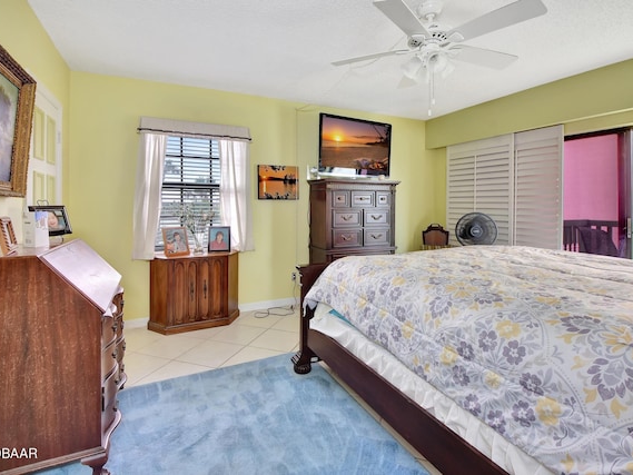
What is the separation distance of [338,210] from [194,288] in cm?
174

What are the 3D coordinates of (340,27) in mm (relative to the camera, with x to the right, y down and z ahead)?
(169, -1490, 2358)

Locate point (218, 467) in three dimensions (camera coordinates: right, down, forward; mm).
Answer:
(-445, 1041, 1482)

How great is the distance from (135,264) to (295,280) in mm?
1789

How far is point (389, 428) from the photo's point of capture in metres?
1.78

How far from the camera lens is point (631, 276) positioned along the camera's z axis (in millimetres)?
1701

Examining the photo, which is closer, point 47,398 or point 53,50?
point 47,398

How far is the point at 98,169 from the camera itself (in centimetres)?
312

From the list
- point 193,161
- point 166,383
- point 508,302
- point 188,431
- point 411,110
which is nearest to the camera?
point 508,302

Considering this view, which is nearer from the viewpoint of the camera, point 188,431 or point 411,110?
point 188,431

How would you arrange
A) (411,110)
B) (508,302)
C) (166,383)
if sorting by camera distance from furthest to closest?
(411,110) → (166,383) → (508,302)

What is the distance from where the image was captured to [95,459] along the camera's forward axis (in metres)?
1.35

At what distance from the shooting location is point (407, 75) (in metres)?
2.41

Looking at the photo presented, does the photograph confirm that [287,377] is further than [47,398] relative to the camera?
Yes

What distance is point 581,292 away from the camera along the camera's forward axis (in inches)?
55.4

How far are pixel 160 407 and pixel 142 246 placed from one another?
5.83 feet

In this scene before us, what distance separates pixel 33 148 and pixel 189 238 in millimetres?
1564

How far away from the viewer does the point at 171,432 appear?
1.71 m

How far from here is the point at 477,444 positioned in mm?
1146

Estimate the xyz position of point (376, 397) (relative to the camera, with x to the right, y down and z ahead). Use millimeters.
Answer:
(295, 796, 1661)

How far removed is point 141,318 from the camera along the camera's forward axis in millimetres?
3321

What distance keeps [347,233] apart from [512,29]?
2.25 metres

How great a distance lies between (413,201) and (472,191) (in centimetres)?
78
